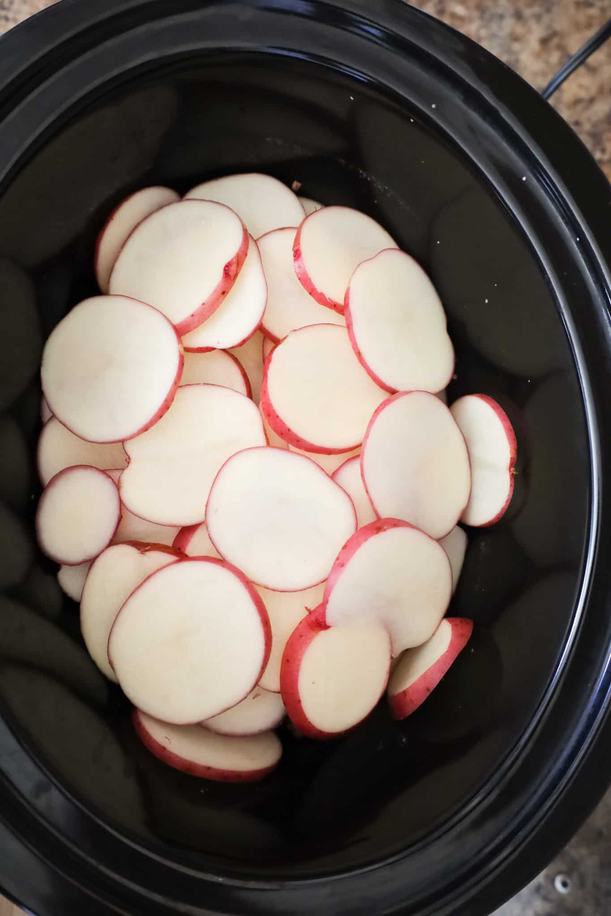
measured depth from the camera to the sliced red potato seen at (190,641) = 372 millimeters.
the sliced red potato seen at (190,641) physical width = 64 millimeters.
